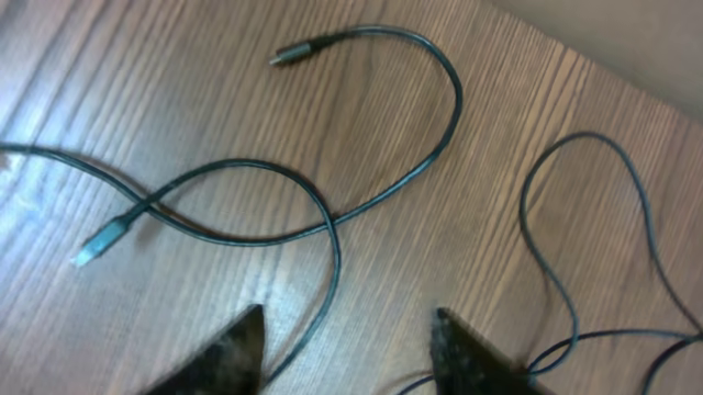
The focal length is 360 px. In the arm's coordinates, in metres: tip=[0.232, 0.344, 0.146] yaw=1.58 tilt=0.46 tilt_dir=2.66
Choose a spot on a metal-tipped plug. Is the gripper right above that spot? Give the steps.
Metal-tipped plug: at (113, 230)
Where the gripper would land: (300, 236)
Offset right in the image ≈ -0.113 m
Offset up in the image ≈ 0.006 m
Image right, in the arm's axes = (cos(yaw), sin(yaw)) = (cos(1.58), sin(1.58)) = (-0.009, 1.000)
Image up, in the arm's axes = (-sin(yaw), cos(yaw)) = (-1.000, -0.009)
Move = offset right × image right + offset up × image up = -0.113 × (-0.009, 1.000) + 0.006 × (-1.000, -0.009) = (-0.005, -0.113) m
New position = tip + move = (0.232, 0.344) + (-0.005, -0.113) = (0.227, 0.231) m
Length of the move = √((-0.005)² + (-0.113)²) = 0.113 m
Lined up (within 0.02 m)? 0.113 ≥ 0.02, so no
